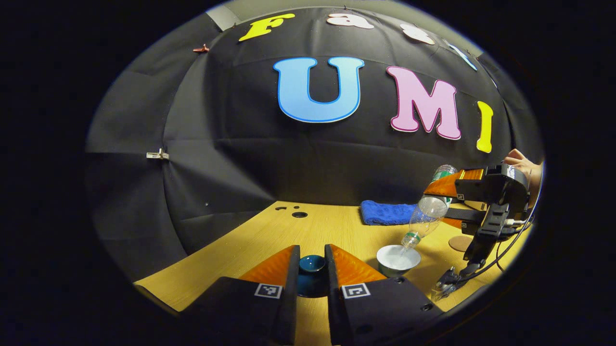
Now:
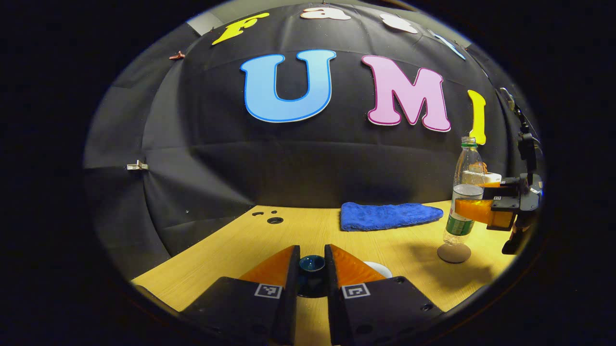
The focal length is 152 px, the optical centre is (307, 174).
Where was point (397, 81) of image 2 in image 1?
[416, 92]
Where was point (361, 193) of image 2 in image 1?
[379, 192]
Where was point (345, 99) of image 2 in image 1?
[371, 105]
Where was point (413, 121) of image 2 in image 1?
[428, 129]
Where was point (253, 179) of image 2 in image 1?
[279, 175]
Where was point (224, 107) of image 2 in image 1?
[255, 103]
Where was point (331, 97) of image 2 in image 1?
[360, 103]
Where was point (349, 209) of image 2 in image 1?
[369, 206]
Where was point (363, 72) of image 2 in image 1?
[387, 81]
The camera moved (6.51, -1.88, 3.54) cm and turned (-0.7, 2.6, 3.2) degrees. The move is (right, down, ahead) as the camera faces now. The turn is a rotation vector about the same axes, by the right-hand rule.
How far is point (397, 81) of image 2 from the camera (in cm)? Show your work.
Match in image 1: (416, 92)
Lens distortion: too large to triangulate
Depth ≈ 35.2 cm
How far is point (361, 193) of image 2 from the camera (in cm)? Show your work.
Match in image 1: (379, 192)
Lens distortion: too large to triangulate
Depth ≈ 51.0 cm
